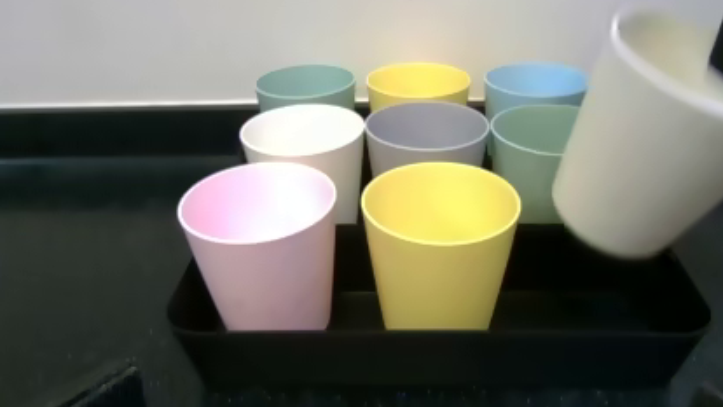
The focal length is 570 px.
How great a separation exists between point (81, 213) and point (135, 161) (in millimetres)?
88

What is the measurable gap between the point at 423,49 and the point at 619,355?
29.6 centimetres

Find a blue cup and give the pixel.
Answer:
[538,84]

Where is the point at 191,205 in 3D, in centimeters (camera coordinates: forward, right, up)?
(26.6, -7.9, -0.1)

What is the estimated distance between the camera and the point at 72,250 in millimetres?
401

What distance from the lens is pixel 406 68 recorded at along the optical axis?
0.435 meters

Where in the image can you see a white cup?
(304, 140)

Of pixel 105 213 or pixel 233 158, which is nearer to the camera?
pixel 105 213

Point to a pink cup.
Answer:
(261, 241)

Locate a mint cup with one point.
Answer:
(531,140)

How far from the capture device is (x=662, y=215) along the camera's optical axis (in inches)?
8.20

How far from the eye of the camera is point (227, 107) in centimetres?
49.6

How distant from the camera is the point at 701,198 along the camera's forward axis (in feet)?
0.659

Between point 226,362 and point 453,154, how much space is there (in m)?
0.163

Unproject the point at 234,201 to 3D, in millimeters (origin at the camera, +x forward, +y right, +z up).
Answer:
(287, -63, 1)

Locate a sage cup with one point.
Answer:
[304,88]

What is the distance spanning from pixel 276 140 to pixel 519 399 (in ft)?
0.678

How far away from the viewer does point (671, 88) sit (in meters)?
0.181

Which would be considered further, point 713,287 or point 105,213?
point 105,213

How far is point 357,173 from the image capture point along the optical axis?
34.5 cm

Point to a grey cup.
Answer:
(425, 138)

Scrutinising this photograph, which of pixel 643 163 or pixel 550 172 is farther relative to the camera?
pixel 550 172

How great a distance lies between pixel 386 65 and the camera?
1.550ft
